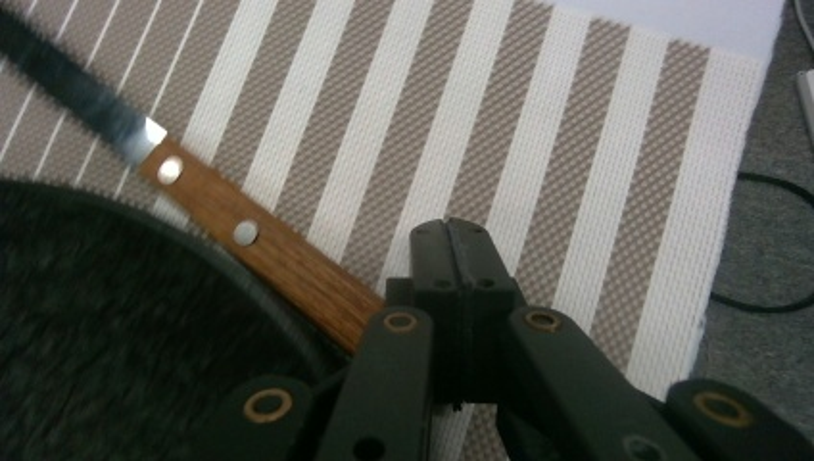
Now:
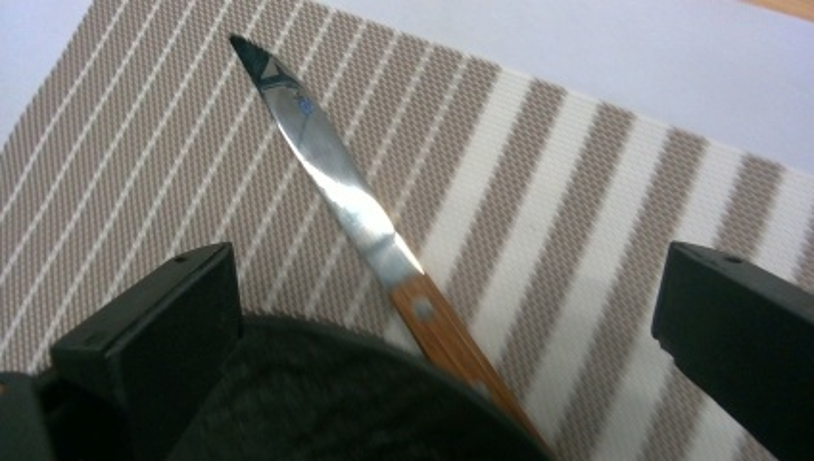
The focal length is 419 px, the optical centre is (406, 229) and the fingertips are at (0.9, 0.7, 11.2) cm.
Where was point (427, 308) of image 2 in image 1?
[174, 171]
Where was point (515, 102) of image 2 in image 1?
out of view
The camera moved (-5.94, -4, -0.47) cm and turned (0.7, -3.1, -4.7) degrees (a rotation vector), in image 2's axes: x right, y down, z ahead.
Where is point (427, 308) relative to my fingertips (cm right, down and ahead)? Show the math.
In image 1: (174, 171)
Lens distortion: small
Corrected for the turn = (174, 171) rotated by (-0.7, 3.1, 4.7) degrees = (208, 160)
Disparity in x = 208 − 427 = -219 px
Pixels from centre = 208 − 406 = -198 px
Depth = (focal length × move right − pixels from centre × move ahead) ÷ disparity = (419 × (-5.94) − (-198) × (-0.47)) ÷ (-219) = (-2488.86 − 93.06) ÷ (-219) = -2581.92 ÷ (-219) = 11.8 cm
Right of the camera = (x − centre x) × depth ÷ focal length = (427 − 406) × 11.8 ÷ 419 = 0.6 cm
Down from the camera = (y − centre y) × depth ÷ focal length = (308 − 229) × 11.8 ÷ 419 = 2.2 cm
Offset = (right, down, depth) − fingertips = (0.6, 2.2, 11.8) − (0.9, 0.7, 11.2) = (-0.3, 1.5, 0.6) cm
Would closing now pinch that exact spot? maybe
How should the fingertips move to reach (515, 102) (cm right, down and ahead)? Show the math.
In image 1: out of view, so can't triangulate
Depth by eye ≈ 13.5 cm
Right of the camera = (x − centre x) × depth ÷ focal length = (515 − 406) × 13.5 ÷ 419 = 3.5 cm
Down from the camera = (y − centre y) × depth ÷ focal length = (102 − 229) × 13.5 ÷ 419 = -4.1 cm
Offset = (right, down, depth) − fingertips = (3.5, -4.1, 13.5) − (0.9, 0.7, 11.2) = (2.6, -4.8, 2.3) cm
Would closing now pinch that exact spot? no
